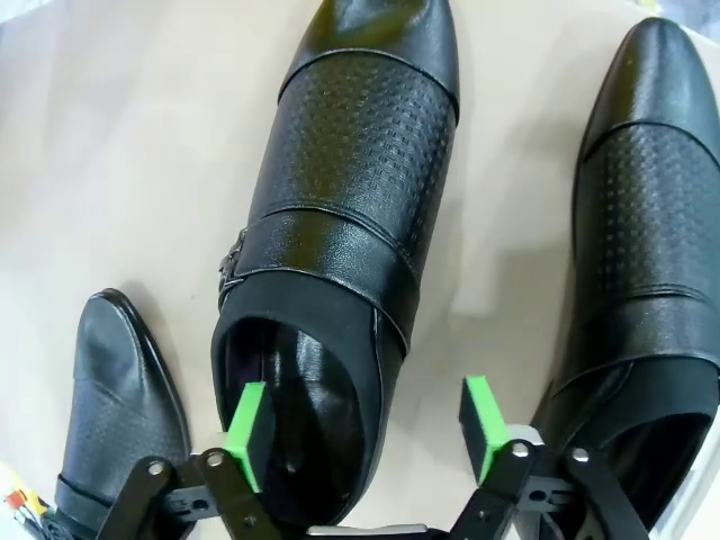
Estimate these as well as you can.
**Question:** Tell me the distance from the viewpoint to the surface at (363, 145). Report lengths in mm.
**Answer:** 142 mm

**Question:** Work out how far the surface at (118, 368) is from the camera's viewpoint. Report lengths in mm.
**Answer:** 231 mm

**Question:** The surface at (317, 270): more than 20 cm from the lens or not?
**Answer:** No

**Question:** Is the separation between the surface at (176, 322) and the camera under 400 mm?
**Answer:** Yes

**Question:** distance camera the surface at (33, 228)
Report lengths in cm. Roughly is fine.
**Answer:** 27 cm

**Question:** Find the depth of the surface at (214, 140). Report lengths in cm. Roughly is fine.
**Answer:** 22 cm

